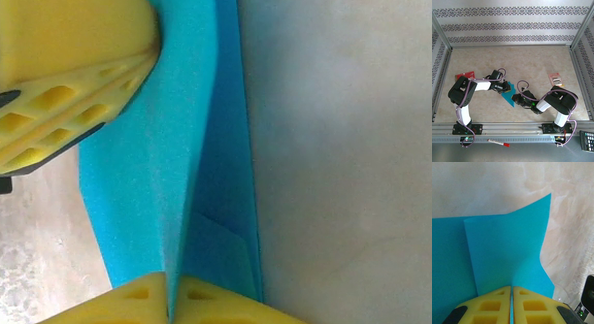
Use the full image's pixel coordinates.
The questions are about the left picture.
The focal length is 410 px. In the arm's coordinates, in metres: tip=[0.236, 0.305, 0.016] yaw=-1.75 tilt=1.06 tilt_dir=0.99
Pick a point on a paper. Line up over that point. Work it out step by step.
Paper: at (166, 96)
Where the gripper would land: (208, 283)
Offset right in the image ≈ -0.007 m
Offset up in the image ≈ 0.045 m
Image right, in the arm's axes = (cos(yaw), sin(yaw)) = (cos(-1.75), sin(-1.75)) = (-0.178, -0.984)
Image up, in the arm's axes = (-sin(yaw), cos(yaw)) = (0.984, -0.178)
Move = offset right × image right + offset up × image up = -0.007 × (-0.178, -0.984) + 0.045 × (0.984, -0.178) = (0.046, -0.001) m
Target = tip + move = (0.236, 0.305) + (0.046, -0.001) = (0.282, 0.304) m
Length of the move = √(0.046² + (-0.001)²) = 0.046 m
Already lined up (within 0.02 m)? 0.046 ≥ 0.02, so no
